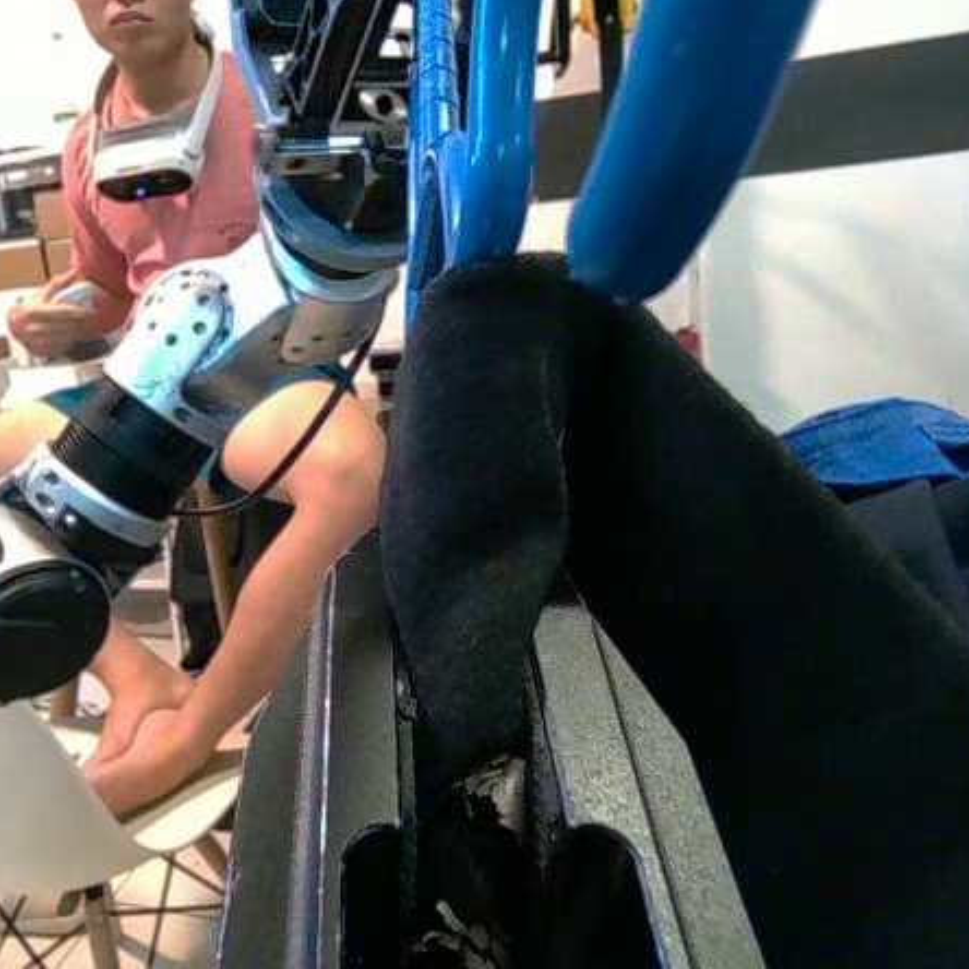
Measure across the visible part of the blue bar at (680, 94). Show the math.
Physical size ≈ 1.0 cm
Edge pixels: (624, 76), (763, 122)
Size in the image = √((763 − 624)² + (122 − 76)²) = 146 px
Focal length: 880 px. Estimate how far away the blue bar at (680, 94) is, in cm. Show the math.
Depth = focal length × physical size ÷ size in the image = 880 × 1.0 ÷ 146 = 6.0 cm
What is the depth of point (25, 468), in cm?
37.6
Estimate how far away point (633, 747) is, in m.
0.07
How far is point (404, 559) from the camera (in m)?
0.08
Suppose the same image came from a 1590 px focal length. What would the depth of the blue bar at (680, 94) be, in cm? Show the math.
Depth = focal length × physical size ÷ size in the image = 1590 × 1.0 ÷ 146 = 10.9 cm
